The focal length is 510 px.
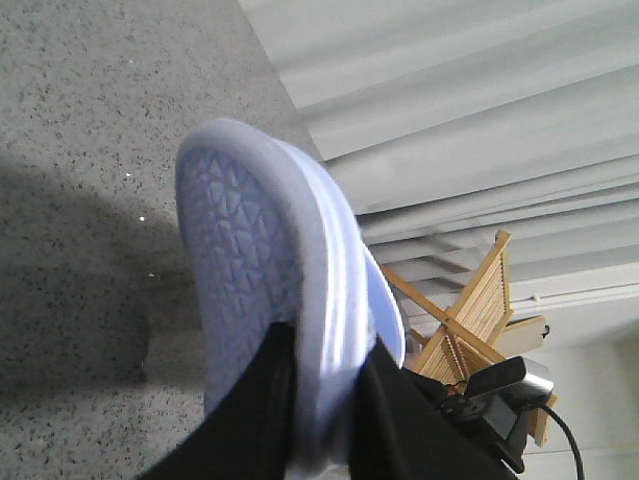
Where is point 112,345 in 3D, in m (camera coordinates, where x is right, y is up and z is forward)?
(-0.107, -0.054, 0.269)

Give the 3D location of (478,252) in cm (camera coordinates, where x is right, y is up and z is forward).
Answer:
(35.9, -2.7, 115.8)

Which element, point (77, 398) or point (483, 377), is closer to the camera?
point (77, 398)

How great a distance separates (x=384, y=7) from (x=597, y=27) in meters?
0.27

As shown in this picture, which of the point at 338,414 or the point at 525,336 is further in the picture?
the point at 525,336

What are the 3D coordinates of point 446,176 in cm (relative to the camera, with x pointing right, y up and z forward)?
(21.8, 10.8, 87.7)

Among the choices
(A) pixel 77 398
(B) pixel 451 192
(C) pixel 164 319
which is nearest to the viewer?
(A) pixel 77 398

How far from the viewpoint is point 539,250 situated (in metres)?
1.13

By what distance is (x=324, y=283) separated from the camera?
0.320 feet

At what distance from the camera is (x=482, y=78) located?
2.269 ft

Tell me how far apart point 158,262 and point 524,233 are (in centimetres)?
91.5

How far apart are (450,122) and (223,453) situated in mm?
777

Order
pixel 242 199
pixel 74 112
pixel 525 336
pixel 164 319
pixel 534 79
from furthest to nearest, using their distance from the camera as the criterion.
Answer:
1. pixel 525 336
2. pixel 534 79
3. pixel 164 319
4. pixel 74 112
5. pixel 242 199

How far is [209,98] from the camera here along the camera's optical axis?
17.04 inches

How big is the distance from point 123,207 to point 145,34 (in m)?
0.13

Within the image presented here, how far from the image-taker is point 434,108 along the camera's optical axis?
0.73m

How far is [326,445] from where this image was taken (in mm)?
94

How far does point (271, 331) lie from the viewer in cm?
11.1

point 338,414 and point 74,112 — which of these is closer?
point 338,414

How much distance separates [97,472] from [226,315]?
5.95 inches

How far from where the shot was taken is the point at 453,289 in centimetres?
132.2

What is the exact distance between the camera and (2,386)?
0.21 meters

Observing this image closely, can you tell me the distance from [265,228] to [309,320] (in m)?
0.04
